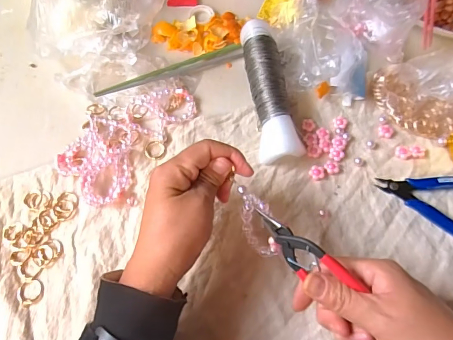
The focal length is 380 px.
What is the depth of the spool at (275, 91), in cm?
45.0
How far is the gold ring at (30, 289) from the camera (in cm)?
37.0
